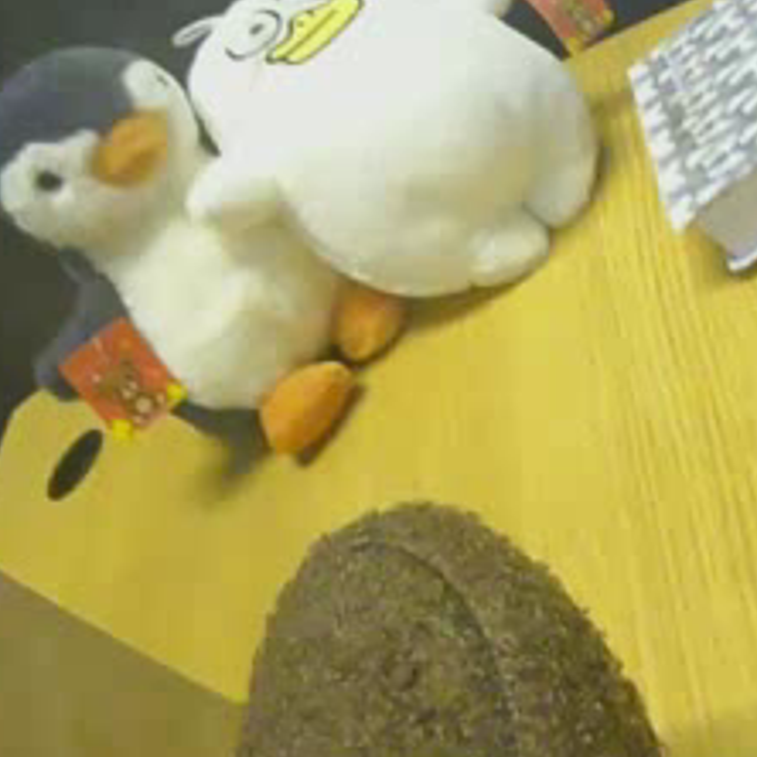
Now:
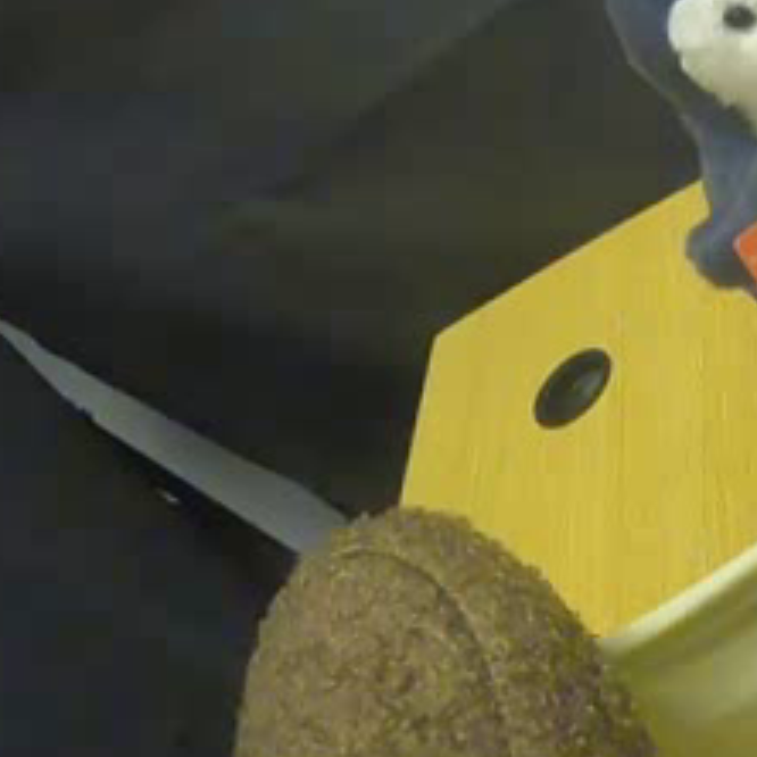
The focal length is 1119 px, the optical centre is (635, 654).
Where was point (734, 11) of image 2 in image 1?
[43, 177]
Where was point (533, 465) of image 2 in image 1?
[47, 533]
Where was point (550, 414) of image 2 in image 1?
[56, 488]
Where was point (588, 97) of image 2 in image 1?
hidden
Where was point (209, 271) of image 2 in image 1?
out of view
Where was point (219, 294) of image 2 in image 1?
out of view
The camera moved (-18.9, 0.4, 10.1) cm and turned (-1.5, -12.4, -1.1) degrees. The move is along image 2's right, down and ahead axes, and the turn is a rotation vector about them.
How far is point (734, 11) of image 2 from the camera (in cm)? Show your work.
In image 1: (43, 177)
Lens distortion: too large to triangulate
Depth by eye ≈ 32.0 cm
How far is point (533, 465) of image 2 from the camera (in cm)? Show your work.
In image 1: (47, 533)
Lens distortion: too large to triangulate
Depth by eye ≈ 62.2 cm
